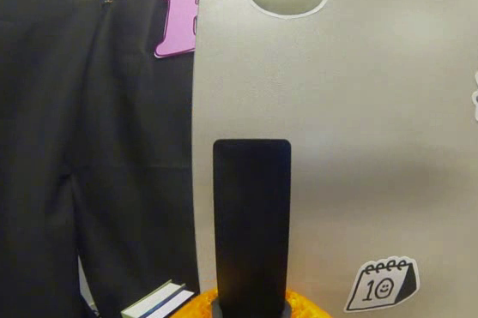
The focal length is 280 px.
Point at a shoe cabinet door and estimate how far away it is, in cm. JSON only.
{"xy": [388, 140], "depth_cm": 13.2}
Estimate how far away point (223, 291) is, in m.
0.115
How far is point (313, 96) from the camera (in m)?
0.134
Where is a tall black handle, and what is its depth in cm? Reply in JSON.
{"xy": [251, 217], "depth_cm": 11.2}
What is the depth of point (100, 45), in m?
0.778
